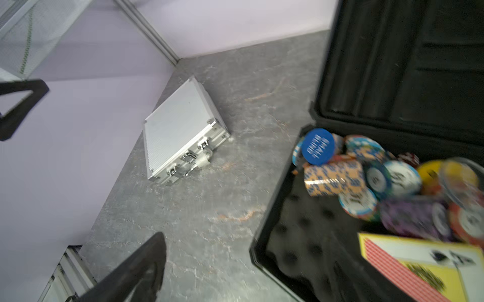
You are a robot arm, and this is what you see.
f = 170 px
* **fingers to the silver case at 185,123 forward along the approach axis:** 32.8 centimetres.
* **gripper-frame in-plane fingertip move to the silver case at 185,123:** Left 14.3 centimetres and down 4.7 centimetres.
